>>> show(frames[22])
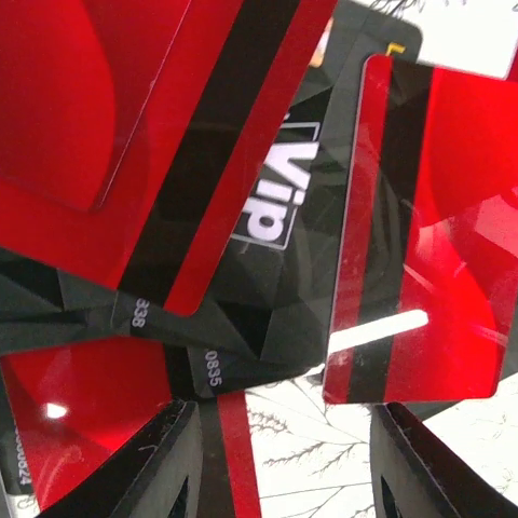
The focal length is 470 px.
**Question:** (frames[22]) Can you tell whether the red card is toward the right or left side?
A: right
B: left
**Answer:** A

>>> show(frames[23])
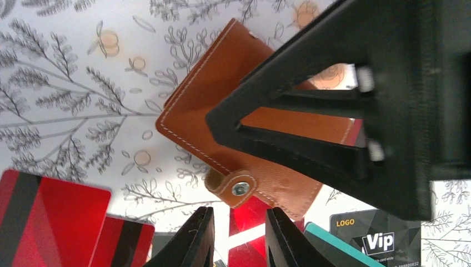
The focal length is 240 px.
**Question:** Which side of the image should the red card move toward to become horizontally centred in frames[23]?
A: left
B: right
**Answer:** B

